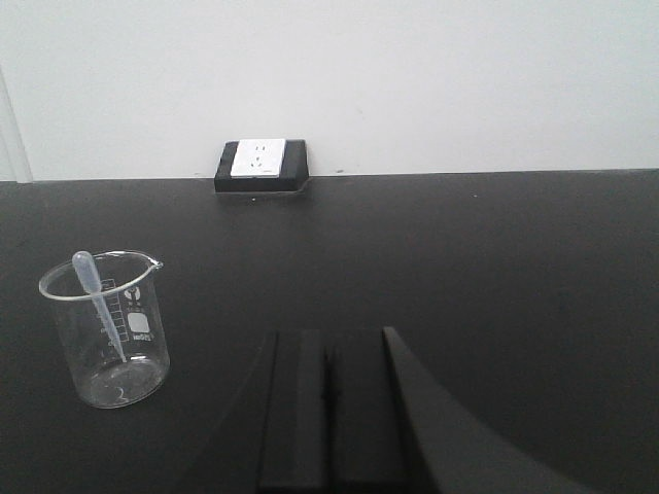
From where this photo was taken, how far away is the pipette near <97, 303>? Approximately 0.333 metres.
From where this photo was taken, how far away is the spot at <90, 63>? Approximately 0.895 metres.
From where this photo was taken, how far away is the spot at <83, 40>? Approximately 0.880 metres.
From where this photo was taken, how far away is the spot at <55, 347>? Approximately 0.441 metres.
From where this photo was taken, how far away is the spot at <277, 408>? Approximately 0.087 metres.
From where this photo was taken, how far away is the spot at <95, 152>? Approximately 0.963 metres.
